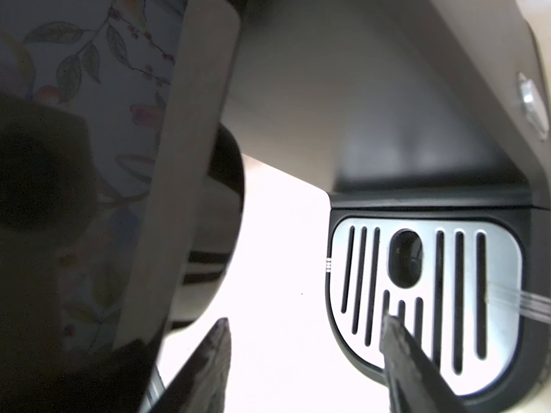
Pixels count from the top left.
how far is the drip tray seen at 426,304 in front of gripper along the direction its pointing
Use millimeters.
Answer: 42
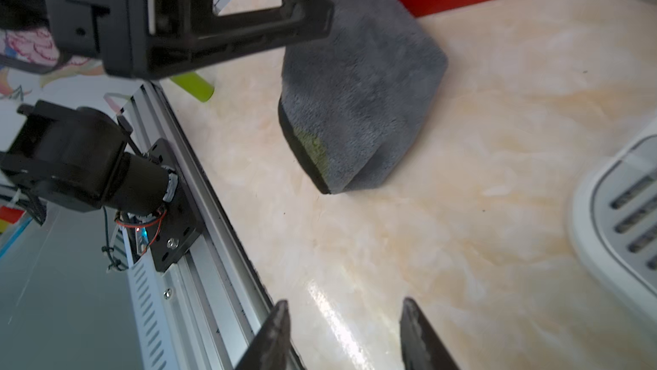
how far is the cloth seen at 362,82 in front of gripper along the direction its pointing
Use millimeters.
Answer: 138
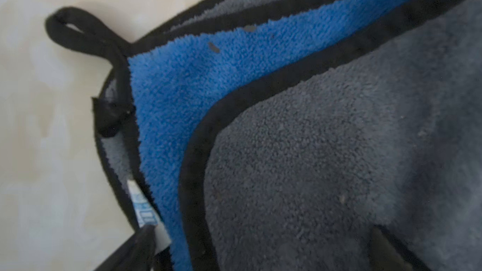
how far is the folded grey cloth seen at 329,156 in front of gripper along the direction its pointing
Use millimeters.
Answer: 15
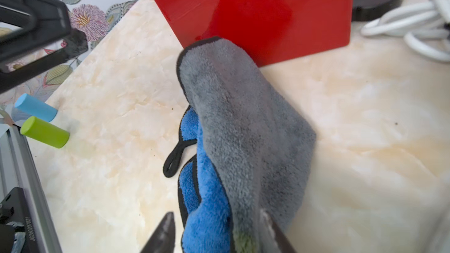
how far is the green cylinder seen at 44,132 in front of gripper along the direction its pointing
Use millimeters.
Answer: 215
